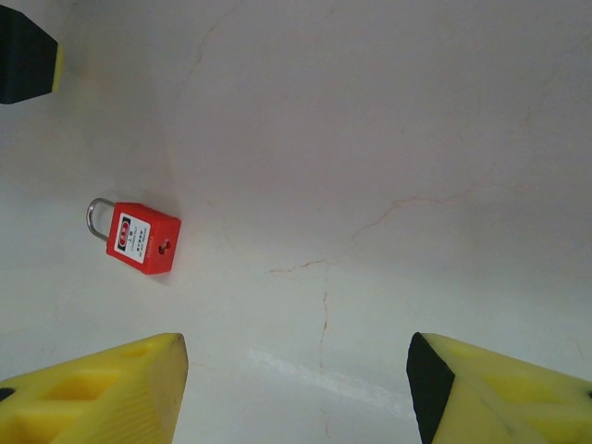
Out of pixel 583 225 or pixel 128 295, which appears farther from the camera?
pixel 128 295

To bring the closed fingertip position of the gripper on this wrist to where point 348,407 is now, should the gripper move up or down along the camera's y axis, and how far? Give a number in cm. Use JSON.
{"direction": "down", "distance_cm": 6.5}

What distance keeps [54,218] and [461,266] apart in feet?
1.071

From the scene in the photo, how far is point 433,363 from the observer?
79 mm

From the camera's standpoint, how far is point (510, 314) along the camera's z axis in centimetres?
15.8

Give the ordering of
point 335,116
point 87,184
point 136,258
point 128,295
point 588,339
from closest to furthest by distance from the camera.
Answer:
point 588,339 → point 335,116 → point 136,258 → point 128,295 → point 87,184

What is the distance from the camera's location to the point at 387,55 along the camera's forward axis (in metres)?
0.184

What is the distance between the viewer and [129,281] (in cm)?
27.1

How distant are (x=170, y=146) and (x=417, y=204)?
171 millimetres

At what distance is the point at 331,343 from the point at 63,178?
0.269 meters

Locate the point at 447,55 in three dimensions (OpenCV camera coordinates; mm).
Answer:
(73, -79, 171)

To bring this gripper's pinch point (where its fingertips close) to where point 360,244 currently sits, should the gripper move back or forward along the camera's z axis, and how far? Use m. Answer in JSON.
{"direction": "forward", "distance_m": 0.096}

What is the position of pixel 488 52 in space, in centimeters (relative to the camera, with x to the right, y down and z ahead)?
(8.8, -7.7, 16.3)

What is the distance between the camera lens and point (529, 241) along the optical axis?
6.11 inches

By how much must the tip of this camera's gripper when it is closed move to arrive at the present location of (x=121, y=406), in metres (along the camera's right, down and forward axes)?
(-0.031, -0.002, -0.032)

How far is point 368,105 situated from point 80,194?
0.808 ft

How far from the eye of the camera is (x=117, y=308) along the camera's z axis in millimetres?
278

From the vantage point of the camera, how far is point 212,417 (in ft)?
0.769

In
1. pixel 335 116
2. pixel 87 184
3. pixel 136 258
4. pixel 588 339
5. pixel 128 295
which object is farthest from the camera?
pixel 87 184

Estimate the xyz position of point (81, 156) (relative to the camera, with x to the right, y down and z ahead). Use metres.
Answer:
(-0.176, -0.054, 0.300)

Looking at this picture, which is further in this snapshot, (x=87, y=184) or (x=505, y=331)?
(x=87, y=184)

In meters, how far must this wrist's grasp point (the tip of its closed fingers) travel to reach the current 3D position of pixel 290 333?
0.119

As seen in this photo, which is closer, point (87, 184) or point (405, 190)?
point (405, 190)

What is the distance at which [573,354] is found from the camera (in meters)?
0.148

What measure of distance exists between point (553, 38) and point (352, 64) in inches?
3.48

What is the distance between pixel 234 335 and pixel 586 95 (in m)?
0.214

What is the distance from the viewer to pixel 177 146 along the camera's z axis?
0.820 feet
